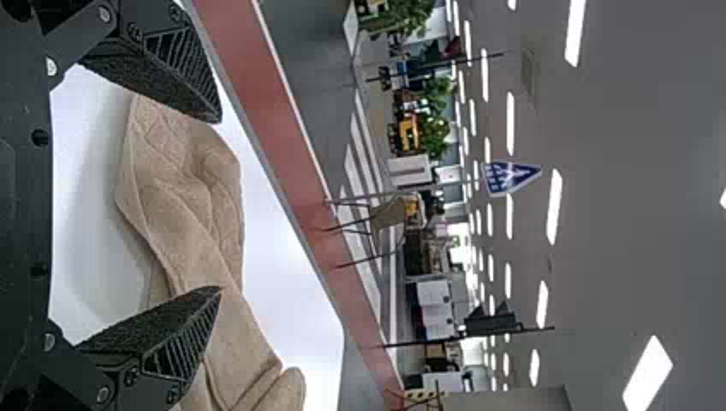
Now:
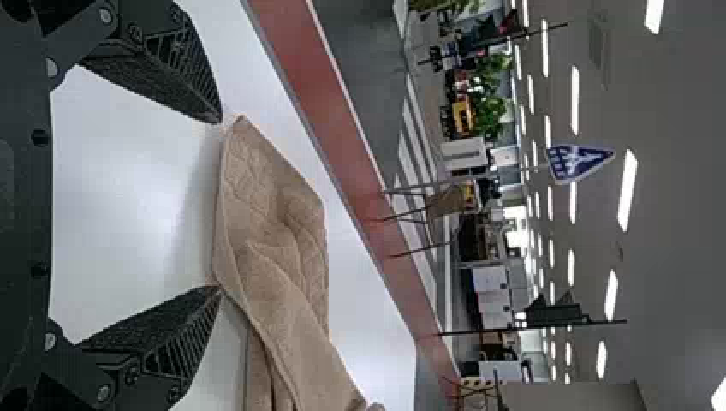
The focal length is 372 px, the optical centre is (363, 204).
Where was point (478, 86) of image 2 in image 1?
[425, 107]
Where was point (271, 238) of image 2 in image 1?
[183, 187]
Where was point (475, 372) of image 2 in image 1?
[418, 384]
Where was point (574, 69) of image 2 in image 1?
[510, 95]
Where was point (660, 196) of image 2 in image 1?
[581, 211]
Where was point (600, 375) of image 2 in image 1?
[533, 382]
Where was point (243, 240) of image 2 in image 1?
[151, 178]
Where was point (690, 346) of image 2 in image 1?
[607, 348]
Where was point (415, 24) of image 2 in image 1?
[365, 43]
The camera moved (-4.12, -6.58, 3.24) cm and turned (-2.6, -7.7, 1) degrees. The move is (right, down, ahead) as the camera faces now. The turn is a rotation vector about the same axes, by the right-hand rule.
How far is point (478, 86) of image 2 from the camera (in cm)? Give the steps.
Same point in image 1: (425, 107)
Lens distortion: small
Without the rotation = (425, 107) rotated by (2.6, 7.7, -1) degrees = (477, 84)
Parallax in y = 84 - 86 = -2 px, too small to triangulate
Depth ≈ 1008.6 cm
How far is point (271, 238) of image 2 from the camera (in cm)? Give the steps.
Same point in image 1: (183, 187)
Lens distortion: small
Without the rotation = (183, 187) rotated by (2.6, 7.7, -1) degrees = (240, 174)
Parallax in y = 174 - 238 = -64 px
Pixels from centre = 174 - 204 = -30 px
Depth = (focal length * move down - pixels from centre * move ahead) / parallax = (372 * (-6.58) - (-30) * 3.24) / (-64) = (-2447.76 - (-97.2)) / (-64) = -2350.56 / (-64) = 36.7 cm
